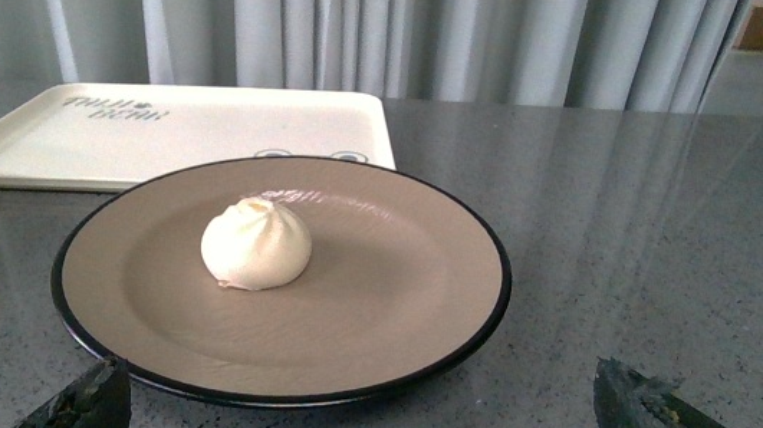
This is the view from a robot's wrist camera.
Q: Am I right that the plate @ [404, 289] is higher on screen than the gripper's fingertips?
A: Yes.
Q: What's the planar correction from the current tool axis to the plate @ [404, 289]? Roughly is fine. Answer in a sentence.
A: It's 4 centimetres to the right and 10 centimetres down in the gripper's frame.
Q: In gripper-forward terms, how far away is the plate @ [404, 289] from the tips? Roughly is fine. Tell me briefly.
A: Around 17 centimetres to go.
